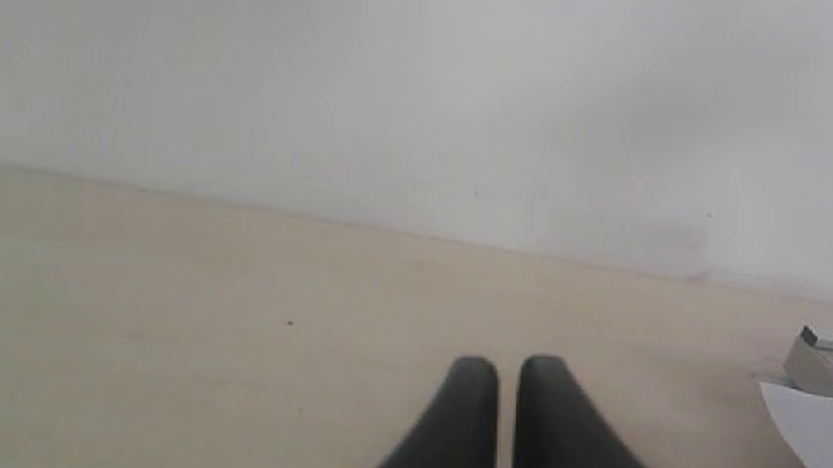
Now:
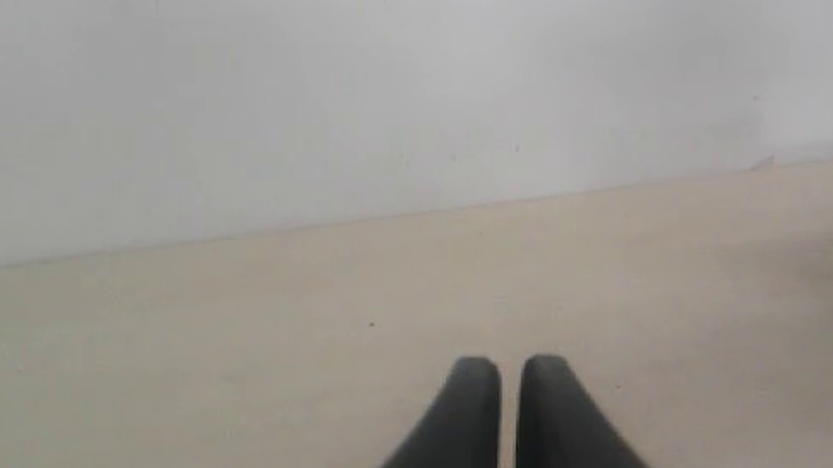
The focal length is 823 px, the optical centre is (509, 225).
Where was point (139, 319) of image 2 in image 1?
[52, 252]
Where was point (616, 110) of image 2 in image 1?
[581, 188]
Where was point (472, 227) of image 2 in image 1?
[412, 257]
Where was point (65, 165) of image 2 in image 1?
[24, 75]
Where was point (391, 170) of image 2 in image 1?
[351, 179]
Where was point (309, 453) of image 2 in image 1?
[193, 439]
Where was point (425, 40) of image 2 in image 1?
[424, 67]
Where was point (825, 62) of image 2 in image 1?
[780, 203]
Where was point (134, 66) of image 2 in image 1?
[129, 0]
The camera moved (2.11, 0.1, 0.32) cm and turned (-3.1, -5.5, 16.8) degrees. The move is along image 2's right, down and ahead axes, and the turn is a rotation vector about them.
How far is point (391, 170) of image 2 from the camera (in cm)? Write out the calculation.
Same point in image 1: (351, 179)
Lens distortion: small
Corrected for the turn = (351, 179) rotated by (3.1, 5.5, -16.8) degrees = (417, 172)
Shift in x = 417 - 391 = 26 px
Pixels from centre = 417 - 509 = -92 px
Depth = (focal length * move right - pixels from centre * move ahead) / shift = (823 * 2.11 - (-92) * 0.32) / 26 = (1736.53 - (-29.44)) / 26 = 1765.97 / 26 = 67.9 cm
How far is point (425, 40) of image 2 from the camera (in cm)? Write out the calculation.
Same point in image 1: (424, 67)
Lens distortion: small
Corrected for the turn = (424, 67) rotated by (3.1, 5.5, -16.8) degrees = (453, 42)
Shift in x = 453 - 425 = 28 px
Pixels from centre = 453 - 509 = -56 px
Depth = (focal length * move right - pixels from centre * move ahead) / shift = (823 * 2.11 - (-56) * 0.32) / 28 = (1736.53 - (-17.92)) / 28 = 1754.45 / 28 = 62.7 cm
